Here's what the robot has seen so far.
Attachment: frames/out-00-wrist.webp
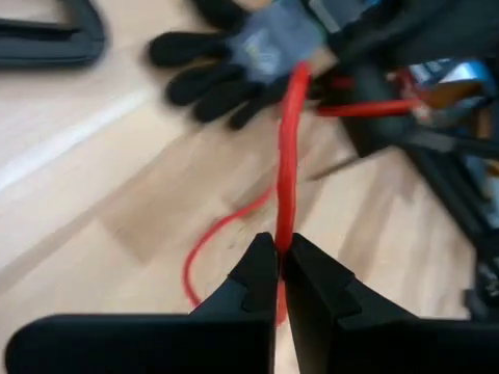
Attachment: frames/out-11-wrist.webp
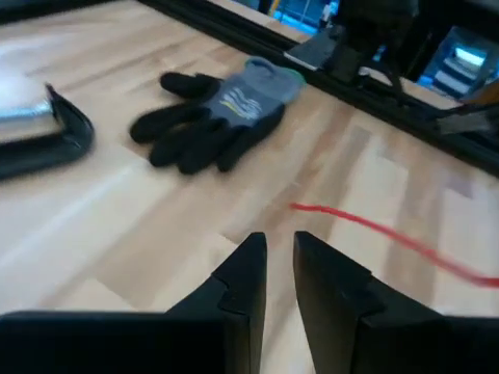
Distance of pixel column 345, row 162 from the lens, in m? 0.372 m
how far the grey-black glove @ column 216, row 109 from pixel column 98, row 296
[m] 0.211 m
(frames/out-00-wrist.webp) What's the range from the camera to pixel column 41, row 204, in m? 0.189 m
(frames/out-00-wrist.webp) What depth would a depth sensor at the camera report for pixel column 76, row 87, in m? 0.226 m
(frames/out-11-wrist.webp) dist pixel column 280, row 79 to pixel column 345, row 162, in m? 0.137 m
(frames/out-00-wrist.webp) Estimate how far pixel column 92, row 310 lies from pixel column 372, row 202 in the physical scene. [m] 0.321 m
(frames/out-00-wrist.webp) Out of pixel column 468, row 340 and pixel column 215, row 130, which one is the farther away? pixel column 215, row 130
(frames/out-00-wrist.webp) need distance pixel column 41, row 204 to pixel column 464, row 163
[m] 0.584 m
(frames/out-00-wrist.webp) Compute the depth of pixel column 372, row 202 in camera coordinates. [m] 0.400 m
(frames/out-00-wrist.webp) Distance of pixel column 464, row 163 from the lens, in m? 0.543 m
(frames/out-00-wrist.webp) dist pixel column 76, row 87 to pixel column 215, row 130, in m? 0.111 m
